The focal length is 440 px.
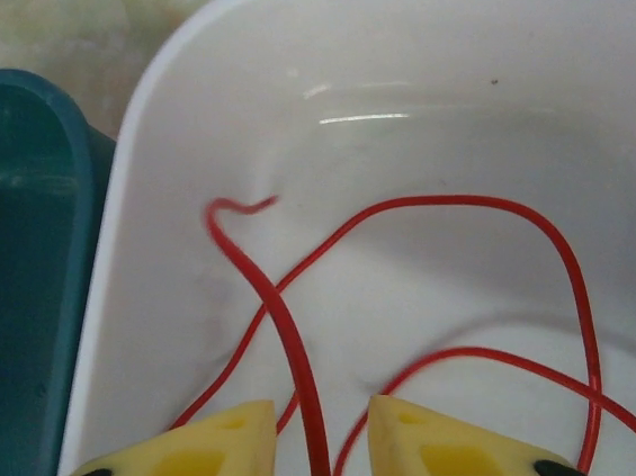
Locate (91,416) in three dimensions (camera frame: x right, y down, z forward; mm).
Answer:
(-62, 49, 118)

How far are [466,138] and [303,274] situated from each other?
0.247ft

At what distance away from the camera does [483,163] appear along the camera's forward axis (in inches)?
5.88

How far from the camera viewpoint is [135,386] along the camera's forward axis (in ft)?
0.430

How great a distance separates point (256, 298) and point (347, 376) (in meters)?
0.045

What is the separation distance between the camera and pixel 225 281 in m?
0.165

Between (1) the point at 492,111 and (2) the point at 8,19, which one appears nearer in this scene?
(1) the point at 492,111

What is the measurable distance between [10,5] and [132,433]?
259 millimetres

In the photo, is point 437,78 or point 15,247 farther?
point 15,247

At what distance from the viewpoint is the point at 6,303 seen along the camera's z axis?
214 mm

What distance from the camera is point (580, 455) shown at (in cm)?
12.9

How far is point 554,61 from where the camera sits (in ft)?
0.397

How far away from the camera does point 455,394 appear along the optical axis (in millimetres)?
143

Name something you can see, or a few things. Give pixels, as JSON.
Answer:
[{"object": "red cable", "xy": [457, 201]}]

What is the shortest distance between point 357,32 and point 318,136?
4.8 centimetres

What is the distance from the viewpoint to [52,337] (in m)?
0.202

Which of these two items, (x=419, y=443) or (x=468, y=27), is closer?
(x=419, y=443)

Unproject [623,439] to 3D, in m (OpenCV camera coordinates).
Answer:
(0.088, 0.058, 0.125)
